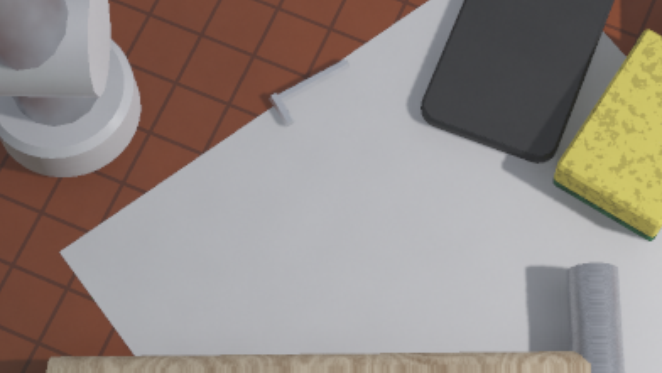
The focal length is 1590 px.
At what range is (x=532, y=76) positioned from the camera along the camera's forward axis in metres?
0.856

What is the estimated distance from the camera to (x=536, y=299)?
82.0cm

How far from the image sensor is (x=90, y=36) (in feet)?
2.475

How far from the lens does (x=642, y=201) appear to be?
80.8cm

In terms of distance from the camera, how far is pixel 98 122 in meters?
0.826

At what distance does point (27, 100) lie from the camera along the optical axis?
799 mm
